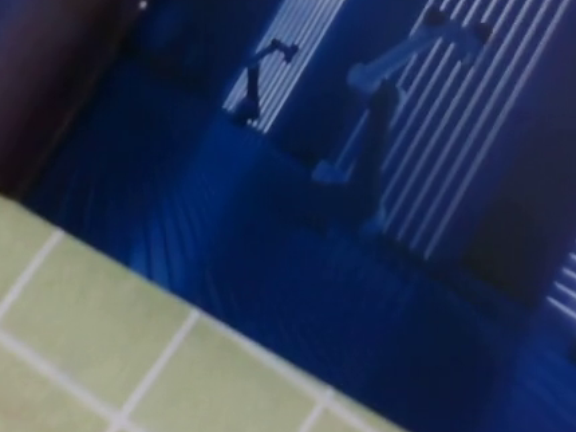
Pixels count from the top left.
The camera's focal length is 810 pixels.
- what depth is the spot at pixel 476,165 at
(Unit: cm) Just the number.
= 26.8
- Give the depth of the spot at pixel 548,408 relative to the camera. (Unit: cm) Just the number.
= 26.0
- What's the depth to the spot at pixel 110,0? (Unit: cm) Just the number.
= 27.2
